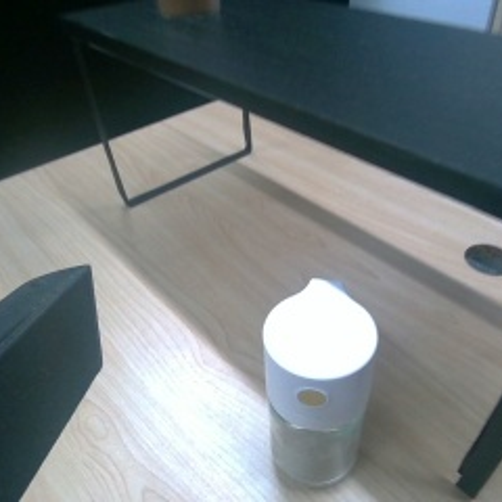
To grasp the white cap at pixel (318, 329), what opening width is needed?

6.5 cm

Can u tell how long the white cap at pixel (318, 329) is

9.4 cm

